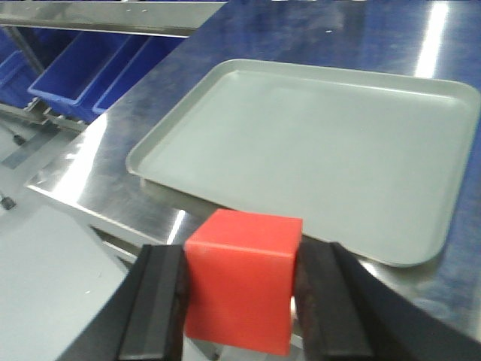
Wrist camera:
the red block located at <242, 280> len ... 2 in.
distance camera to the red block located at <242, 280> ... 4 in.
